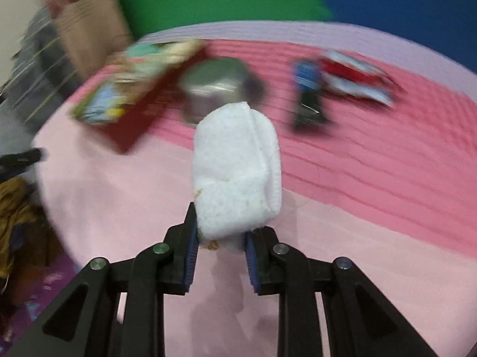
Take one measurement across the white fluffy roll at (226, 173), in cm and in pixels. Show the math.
Actual span ≈ 4.6 cm
Opposite edges: (191, 176), (281, 169)
Apparent span = sqrt((281 - 191)^2 + (176 - 169)^2) = 90 px
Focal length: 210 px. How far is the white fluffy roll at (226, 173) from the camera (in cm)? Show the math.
Distance from the camera = focal length * actual span / apparent span = 210 * 4.6 / 90 = 10.7 cm
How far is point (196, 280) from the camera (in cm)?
14.4
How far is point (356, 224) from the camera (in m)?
0.135
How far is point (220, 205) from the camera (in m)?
0.093
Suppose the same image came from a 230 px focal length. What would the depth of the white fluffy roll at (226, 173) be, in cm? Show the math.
Distance from the camera = focal length * actual span / apparent span = 230 * 4.6 / 90 = 11.8 cm
